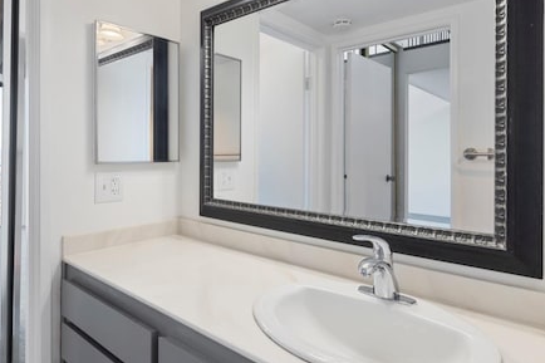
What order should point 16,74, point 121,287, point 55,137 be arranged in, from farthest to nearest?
point 16,74 > point 55,137 > point 121,287

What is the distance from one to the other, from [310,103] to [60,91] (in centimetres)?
99

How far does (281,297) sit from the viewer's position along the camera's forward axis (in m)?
1.06

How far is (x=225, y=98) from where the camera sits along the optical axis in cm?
162

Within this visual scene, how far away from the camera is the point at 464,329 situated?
906mm

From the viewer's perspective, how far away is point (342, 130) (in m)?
1.34

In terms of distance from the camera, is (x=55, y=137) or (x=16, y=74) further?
(x=16, y=74)

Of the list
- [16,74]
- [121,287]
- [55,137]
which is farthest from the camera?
[16,74]

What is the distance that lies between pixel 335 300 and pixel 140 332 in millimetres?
559

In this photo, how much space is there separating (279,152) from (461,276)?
0.72 m

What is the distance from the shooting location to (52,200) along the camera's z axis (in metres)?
1.35

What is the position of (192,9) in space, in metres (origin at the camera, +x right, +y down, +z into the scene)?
(-0.39, -0.84, 1.70)

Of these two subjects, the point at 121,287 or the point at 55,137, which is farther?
the point at 55,137

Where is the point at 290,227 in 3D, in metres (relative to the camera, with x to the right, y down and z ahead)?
(0.06, 0.17, 1.42)

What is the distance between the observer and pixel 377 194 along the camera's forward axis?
125cm

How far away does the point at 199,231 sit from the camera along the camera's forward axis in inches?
68.5

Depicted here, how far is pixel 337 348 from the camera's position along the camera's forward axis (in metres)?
1.08

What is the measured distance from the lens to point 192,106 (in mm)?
1739

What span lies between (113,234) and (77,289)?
0.31 metres

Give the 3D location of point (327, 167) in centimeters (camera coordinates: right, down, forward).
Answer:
(19, -5, 136)

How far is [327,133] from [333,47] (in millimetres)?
313

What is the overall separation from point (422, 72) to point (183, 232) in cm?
126

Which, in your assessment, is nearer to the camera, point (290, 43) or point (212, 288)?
point (212, 288)
